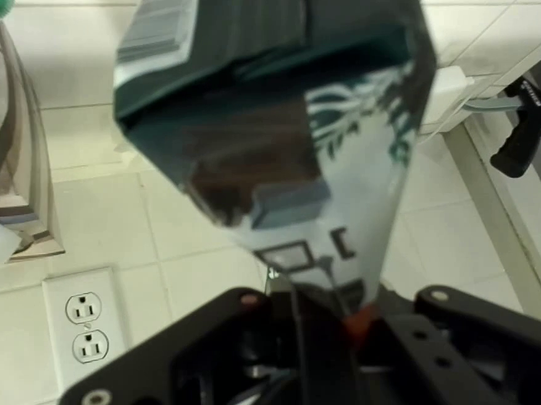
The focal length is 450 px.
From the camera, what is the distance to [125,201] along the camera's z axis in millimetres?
484

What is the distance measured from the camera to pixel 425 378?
0.286 ft

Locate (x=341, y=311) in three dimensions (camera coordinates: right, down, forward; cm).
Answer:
(1.5, 2.3, 9.8)

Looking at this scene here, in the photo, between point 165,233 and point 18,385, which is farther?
point 165,233

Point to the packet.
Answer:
[268, 127]

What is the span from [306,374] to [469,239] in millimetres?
580

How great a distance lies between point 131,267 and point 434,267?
1.196ft

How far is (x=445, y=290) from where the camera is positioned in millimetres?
127

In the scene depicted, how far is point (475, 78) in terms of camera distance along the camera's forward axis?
52.7cm

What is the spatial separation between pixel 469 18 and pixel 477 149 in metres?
0.246

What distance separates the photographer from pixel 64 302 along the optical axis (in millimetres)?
426

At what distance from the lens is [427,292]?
12.8cm

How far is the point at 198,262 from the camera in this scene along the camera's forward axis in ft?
1.602

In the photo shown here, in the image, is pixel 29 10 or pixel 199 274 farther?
pixel 199 274

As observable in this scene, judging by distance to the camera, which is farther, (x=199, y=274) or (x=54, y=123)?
(x=199, y=274)

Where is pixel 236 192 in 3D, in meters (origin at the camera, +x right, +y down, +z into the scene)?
(-0.006, -0.002, 0.078)

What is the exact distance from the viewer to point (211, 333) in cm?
10.4

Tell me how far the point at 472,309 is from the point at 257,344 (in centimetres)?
5.6
